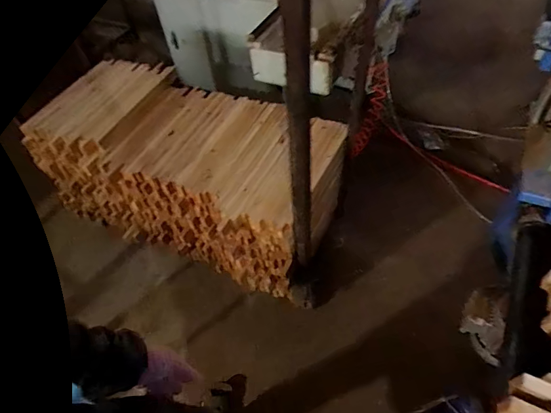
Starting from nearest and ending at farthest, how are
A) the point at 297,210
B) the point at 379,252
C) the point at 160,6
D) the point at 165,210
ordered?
the point at 297,210, the point at 165,210, the point at 379,252, the point at 160,6

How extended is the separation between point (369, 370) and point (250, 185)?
0.809 metres

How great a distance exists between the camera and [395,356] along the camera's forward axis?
54.74 inches

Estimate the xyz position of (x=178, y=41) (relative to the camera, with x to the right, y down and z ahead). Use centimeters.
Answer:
(-56.7, -96.8, 221.3)

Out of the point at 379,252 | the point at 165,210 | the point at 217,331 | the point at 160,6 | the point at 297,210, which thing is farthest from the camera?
the point at 160,6

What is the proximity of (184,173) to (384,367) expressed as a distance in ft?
3.344

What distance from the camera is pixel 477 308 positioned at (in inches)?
35.82

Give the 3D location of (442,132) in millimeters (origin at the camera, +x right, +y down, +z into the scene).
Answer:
(916, -405, 2070)

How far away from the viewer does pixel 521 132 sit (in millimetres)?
2004

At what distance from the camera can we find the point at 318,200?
50.29 inches

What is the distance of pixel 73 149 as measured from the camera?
1.408 m

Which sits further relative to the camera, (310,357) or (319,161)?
(310,357)

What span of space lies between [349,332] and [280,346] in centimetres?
28.0

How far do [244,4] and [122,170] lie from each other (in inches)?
40.72

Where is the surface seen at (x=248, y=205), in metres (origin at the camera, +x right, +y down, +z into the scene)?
(-0.083, -0.003, 1.146)

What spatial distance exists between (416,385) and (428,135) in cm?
133.2

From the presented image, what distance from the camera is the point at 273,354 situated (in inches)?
58.72

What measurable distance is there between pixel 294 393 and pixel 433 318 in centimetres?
59.9

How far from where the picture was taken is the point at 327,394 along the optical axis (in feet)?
4.484

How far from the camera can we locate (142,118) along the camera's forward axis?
60.10 inches

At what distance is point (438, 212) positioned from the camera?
1726 millimetres

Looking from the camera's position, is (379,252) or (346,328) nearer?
(346,328)

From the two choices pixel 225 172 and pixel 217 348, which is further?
pixel 217 348
